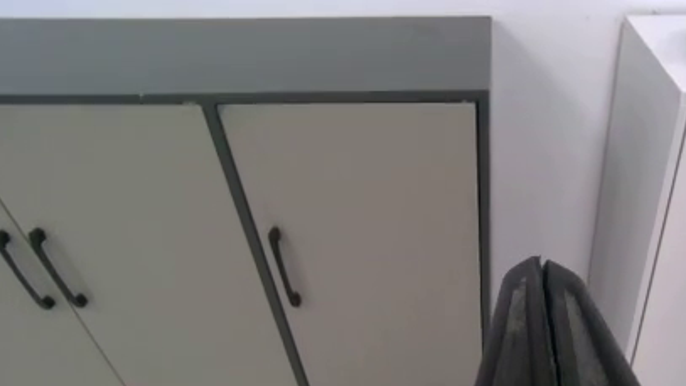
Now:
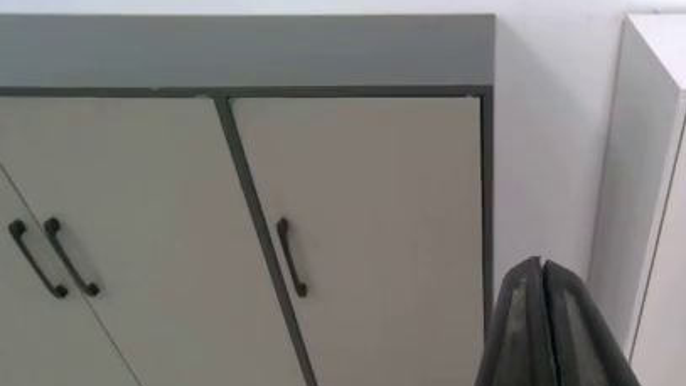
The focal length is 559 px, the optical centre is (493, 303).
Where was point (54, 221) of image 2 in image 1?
[39, 232]
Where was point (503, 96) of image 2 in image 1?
[499, 101]
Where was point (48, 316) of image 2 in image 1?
[35, 328]
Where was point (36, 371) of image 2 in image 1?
[25, 383]
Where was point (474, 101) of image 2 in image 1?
[469, 107]
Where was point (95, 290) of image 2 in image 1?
[83, 301]
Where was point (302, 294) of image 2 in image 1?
[296, 303]
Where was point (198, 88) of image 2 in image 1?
[185, 94]
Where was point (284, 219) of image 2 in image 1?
[276, 229]
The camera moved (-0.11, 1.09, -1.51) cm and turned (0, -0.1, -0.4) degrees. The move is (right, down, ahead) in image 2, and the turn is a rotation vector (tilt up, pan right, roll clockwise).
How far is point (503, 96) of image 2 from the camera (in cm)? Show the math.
Match in image 1: (499, 101)
Lens distortion: small
Without the rotation = (499, 101) rotated by (0, 0.1, 0.4) degrees = (501, 101)
Disparity in y = 101 - 96 = 5 px, too small to triangulate
Depth by eye: about 79.7 cm
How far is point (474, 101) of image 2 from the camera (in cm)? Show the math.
Match in image 1: (469, 107)
Lens distortion: small
Without the rotation = (469, 107) rotated by (0, 0.1, 0.4) degrees = (471, 107)
Disparity in y = 107 - 101 = 6 px, too small to triangulate
Depth by eye: about 52.1 cm
